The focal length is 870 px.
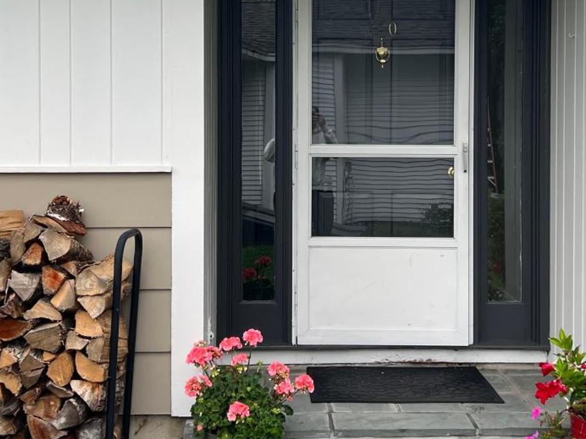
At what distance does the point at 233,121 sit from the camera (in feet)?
13.5

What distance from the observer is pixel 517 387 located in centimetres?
385

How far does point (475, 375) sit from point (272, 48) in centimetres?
179

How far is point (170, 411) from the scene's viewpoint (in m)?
3.54

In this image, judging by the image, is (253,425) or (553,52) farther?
(553,52)

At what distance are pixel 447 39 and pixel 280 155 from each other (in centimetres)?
98

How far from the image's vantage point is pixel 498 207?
13.7ft

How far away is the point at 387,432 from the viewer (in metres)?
3.38

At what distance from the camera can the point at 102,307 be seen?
309cm

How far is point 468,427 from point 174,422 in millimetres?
1152

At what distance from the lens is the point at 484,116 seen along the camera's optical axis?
13.5 feet

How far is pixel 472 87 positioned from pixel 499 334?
3.90ft

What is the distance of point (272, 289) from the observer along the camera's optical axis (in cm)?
424

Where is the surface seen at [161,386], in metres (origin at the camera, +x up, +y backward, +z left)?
(-0.66, -3.53, 0.52)

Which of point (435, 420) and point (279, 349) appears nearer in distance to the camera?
point (435, 420)

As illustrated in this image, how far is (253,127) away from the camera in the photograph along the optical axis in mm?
4155

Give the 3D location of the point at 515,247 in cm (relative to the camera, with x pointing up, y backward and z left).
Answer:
(-13, -420, -108)

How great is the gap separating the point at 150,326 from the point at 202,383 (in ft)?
1.41

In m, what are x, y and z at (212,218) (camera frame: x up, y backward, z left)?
(0.01, -3.83, 0.35)

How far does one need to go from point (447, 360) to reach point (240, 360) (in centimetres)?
136

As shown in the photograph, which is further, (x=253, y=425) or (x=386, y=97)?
(x=386, y=97)
